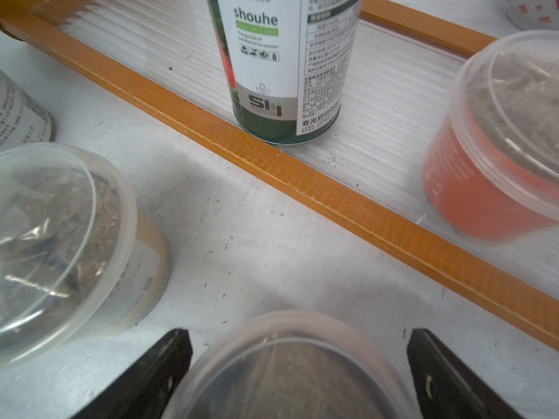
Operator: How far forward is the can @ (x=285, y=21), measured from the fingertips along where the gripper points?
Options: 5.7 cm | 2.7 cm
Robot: 5.7 cm
